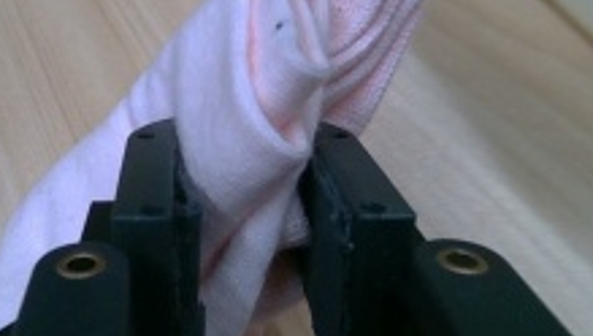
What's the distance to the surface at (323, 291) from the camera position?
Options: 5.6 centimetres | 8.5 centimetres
8.5 centimetres
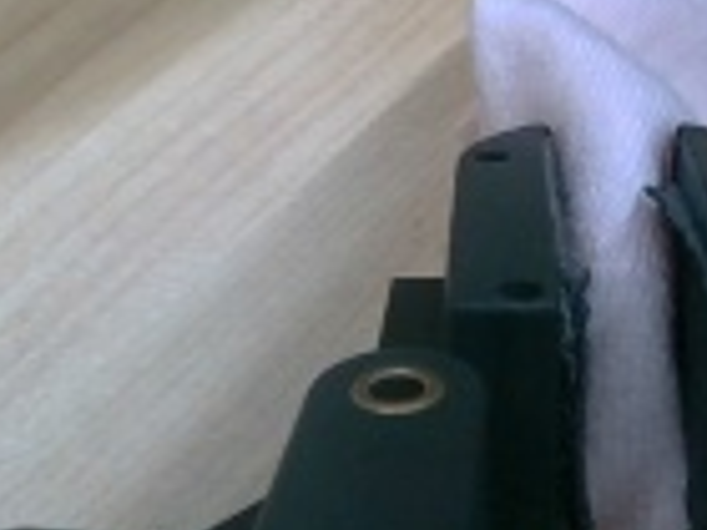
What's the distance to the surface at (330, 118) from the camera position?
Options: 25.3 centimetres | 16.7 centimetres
16.7 centimetres
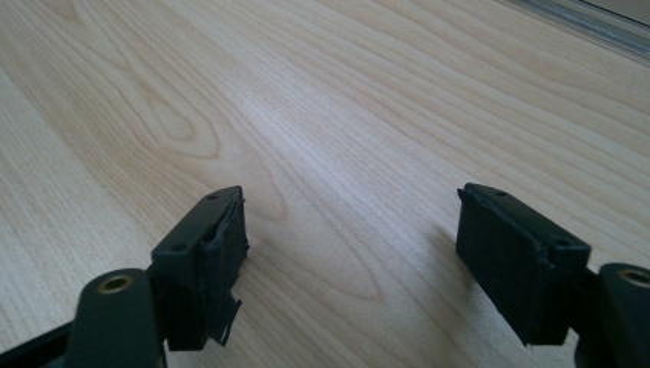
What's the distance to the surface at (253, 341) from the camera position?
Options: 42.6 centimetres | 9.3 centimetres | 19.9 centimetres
9.3 centimetres
